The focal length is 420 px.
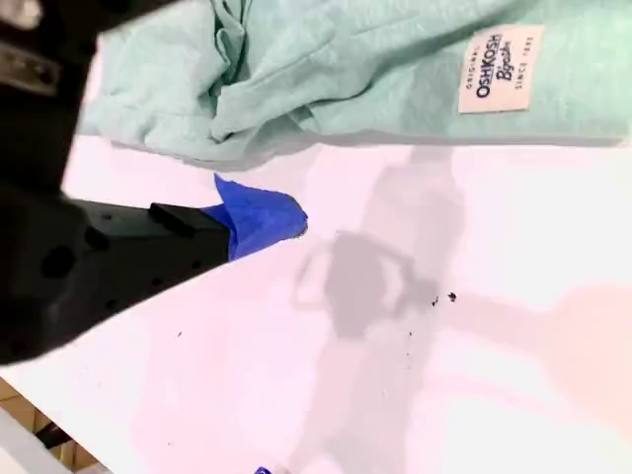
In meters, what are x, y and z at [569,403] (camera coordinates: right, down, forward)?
(0.081, 0.068, 0.153)

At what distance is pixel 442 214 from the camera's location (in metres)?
0.17

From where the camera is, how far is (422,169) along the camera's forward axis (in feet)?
0.59

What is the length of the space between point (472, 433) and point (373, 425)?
0.152 feet

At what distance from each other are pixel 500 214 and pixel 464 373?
72mm

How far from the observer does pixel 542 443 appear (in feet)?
0.52

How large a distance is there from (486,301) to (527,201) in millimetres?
45

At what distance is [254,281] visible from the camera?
237 millimetres

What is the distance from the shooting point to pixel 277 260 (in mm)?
226

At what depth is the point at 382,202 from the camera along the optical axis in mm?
190

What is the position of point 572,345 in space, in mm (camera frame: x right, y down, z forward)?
(82, 45, 152)

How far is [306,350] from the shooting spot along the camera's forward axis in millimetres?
218

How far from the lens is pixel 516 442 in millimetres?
164

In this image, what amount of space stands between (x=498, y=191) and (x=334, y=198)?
0.247 ft
